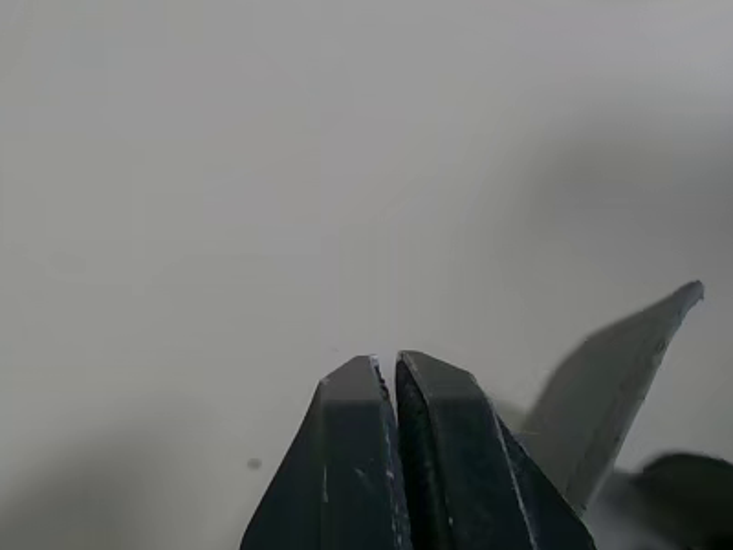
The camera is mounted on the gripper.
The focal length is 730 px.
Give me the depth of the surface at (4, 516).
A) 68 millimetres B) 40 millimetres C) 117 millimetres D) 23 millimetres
C)
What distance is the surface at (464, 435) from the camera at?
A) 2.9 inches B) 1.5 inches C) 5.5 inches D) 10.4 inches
A)
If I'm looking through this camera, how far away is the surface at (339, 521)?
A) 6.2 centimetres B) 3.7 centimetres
A)
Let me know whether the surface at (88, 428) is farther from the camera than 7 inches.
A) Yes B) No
B)
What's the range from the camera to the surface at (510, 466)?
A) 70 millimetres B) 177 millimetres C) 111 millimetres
A)
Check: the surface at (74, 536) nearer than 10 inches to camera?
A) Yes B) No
A)
